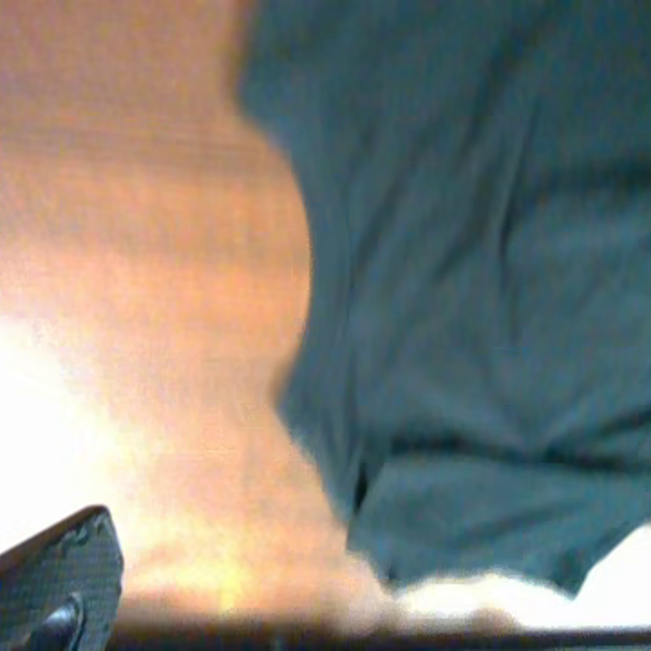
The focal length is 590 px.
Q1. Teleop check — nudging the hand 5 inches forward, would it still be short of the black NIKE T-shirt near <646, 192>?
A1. yes

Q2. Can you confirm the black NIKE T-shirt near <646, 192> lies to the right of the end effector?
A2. yes

